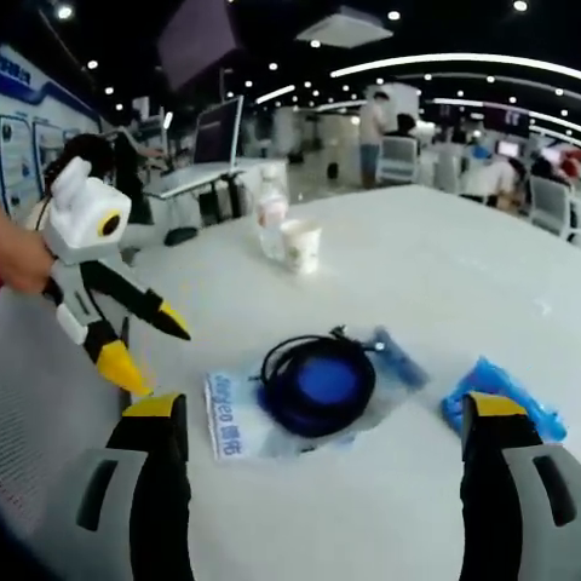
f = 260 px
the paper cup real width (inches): 2.3
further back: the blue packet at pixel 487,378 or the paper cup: paper cup
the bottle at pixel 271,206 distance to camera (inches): 17.5
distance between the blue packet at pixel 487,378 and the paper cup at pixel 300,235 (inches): 12.9
